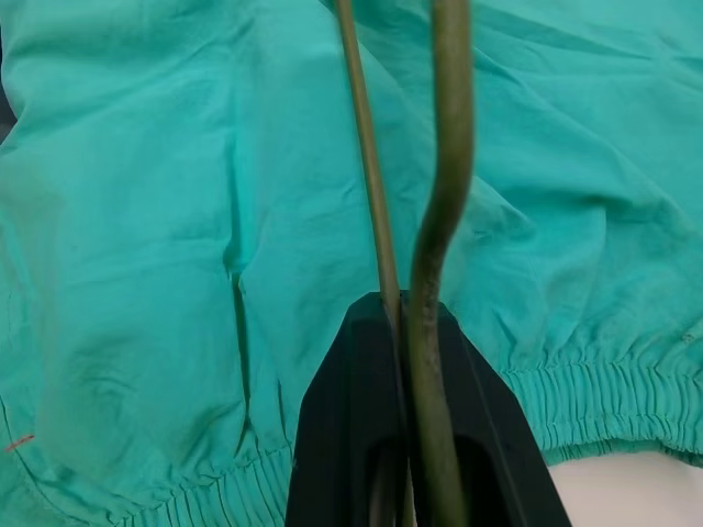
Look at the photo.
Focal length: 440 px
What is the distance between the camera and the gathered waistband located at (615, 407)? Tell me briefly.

Around 0.131 m.

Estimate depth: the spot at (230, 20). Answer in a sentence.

That's 0.159 m.

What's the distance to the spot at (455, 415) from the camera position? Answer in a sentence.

Its depth is about 0.062 m.

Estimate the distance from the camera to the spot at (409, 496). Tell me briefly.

Somewhere near 0.065 m.

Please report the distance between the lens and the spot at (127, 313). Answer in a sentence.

It's 0.124 m away.

